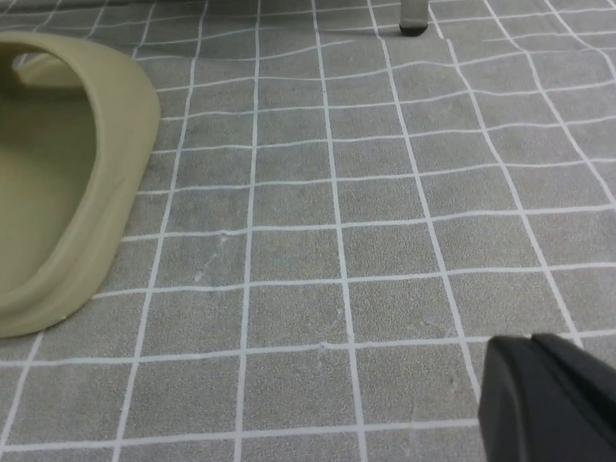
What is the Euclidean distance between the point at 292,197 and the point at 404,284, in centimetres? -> 7.8 cm.
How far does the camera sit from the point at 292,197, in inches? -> 12.1 in.
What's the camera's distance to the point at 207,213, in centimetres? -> 30.2 cm.
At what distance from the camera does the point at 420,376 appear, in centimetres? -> 22.9 cm.
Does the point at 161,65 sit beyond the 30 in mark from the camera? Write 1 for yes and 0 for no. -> 0
